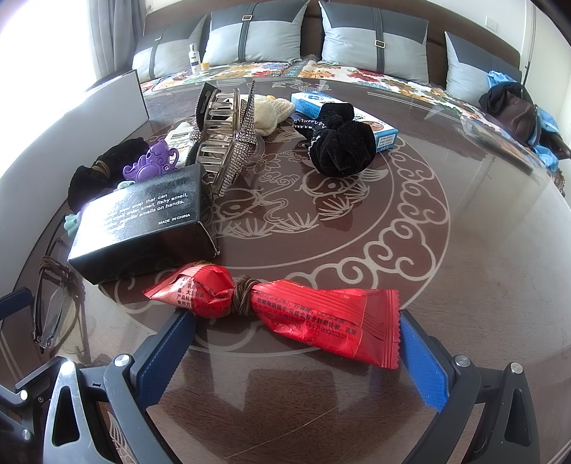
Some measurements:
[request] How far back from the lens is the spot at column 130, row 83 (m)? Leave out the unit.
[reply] 0.239
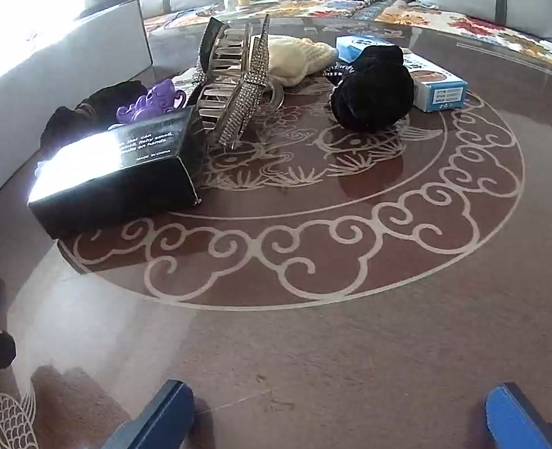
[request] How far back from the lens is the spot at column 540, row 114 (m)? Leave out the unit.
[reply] 0.234
